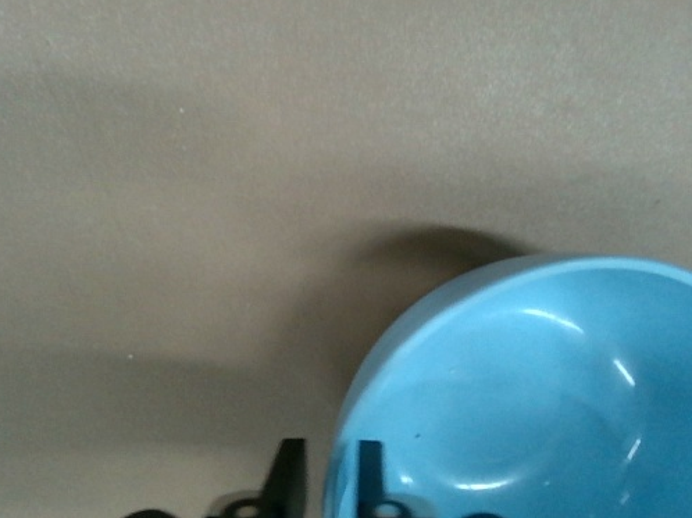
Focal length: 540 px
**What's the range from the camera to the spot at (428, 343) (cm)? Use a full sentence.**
The distance between the lens and the spot at (428, 343) is 17.1 centimeters.

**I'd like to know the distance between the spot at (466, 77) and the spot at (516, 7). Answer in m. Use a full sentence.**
Going straight from the spot at (466, 77) to the spot at (516, 7) covers 0.023 meters.

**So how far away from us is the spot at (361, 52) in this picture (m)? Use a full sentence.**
The camera sees the spot at (361, 52) at a depth of 0.153 meters.

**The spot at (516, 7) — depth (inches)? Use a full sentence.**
The camera sees the spot at (516, 7) at a depth of 6.1 inches.

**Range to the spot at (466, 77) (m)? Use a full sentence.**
The camera sees the spot at (466, 77) at a depth of 0.158 meters.

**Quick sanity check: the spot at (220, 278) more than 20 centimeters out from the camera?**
No.

